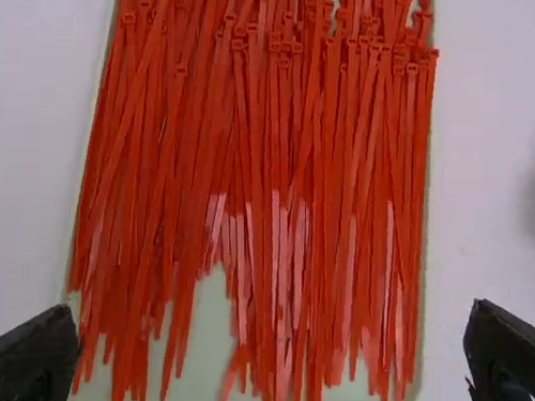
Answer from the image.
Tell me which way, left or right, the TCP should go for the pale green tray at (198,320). Left.
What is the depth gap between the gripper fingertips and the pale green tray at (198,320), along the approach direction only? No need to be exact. 149 mm.
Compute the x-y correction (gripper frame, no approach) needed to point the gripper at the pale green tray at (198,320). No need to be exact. Left: 51 mm, then down: 150 mm.
